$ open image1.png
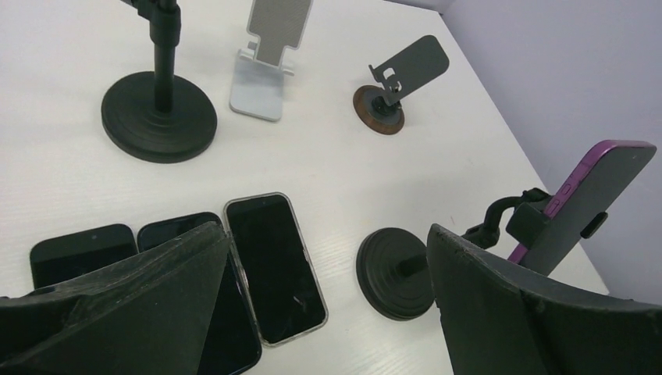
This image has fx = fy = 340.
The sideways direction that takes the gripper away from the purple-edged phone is left.
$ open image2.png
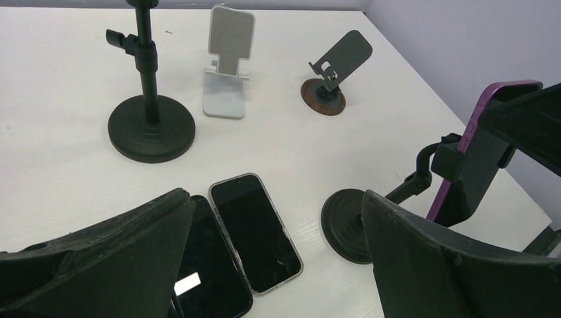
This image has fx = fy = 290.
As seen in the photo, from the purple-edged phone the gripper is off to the left.
